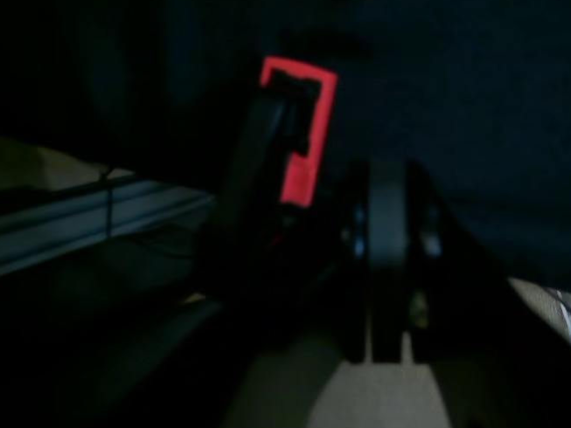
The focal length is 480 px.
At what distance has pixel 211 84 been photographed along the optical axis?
208mm

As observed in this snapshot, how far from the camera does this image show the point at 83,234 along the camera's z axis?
570 millimetres

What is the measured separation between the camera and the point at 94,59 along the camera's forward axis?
0.759ft

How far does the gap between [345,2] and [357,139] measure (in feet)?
0.165

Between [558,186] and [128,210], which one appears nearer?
[558,186]

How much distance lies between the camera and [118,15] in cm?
22.0

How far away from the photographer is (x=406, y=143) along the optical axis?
17.6 centimetres

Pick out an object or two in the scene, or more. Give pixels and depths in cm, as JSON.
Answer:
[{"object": "red clip", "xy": [320, 125], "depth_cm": 18.4}]

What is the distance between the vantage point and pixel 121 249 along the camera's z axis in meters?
0.659

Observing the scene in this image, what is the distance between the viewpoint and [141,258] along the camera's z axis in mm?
703

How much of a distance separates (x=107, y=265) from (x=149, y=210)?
8.2cm

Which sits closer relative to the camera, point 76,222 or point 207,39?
point 207,39

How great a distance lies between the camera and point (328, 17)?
178mm

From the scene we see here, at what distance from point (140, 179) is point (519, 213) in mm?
534

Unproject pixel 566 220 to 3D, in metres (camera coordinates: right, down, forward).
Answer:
(0.100, 0.002, 0.154)

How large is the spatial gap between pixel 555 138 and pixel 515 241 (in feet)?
0.132

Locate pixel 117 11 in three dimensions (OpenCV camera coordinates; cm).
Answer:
(-6.9, -8.6, 21.9)

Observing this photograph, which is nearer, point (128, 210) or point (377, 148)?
point (377, 148)
